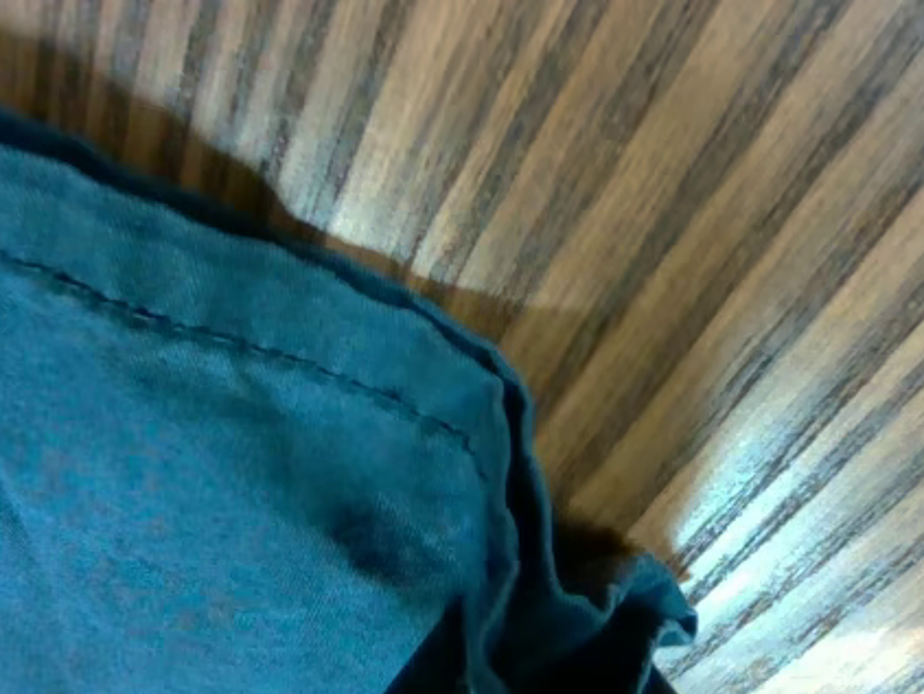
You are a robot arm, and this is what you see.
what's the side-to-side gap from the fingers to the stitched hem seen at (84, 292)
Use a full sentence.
Compared with the fingertips, the stitched hem seen at (84, 292) sits off to the side by 4.5 cm to the left.

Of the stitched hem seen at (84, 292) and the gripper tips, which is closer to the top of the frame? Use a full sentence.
The stitched hem seen at (84, 292) is closer to the top edge than the gripper tips.

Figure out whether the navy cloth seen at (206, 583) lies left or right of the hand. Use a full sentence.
Relative to the end effector, the navy cloth seen at (206, 583) falls on the left.

